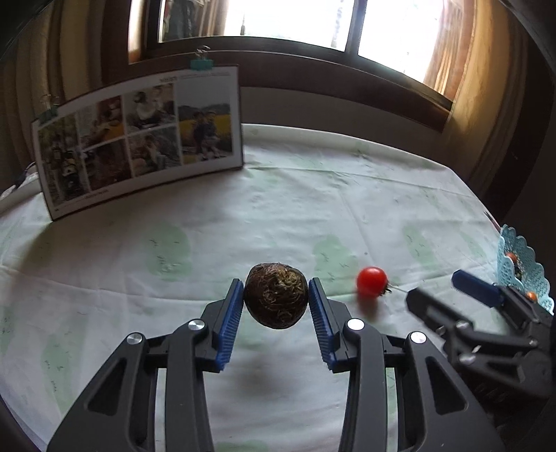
<question>please estimate depth for point <275, 314></question>
<answer>10.9cm</answer>
<question>From where this photo was taken, how far away is point <109, 304>?</question>
<answer>12.7cm</answer>
<question>Depth to point <264, 259>, please.</question>
<answer>18.2cm</answer>
<question>Report the depth value at point <147, 85>.</question>
<answer>17.0cm</answer>
<question>Range to point <456, 231>?</question>
<answer>25.1cm</answer>
<question>distance point <109, 304> and point <275, 314></question>
<answer>13.6cm</answer>
<question>In this picture, how far from the camera is point <117, 168>?</question>
<answer>19.8cm</answer>
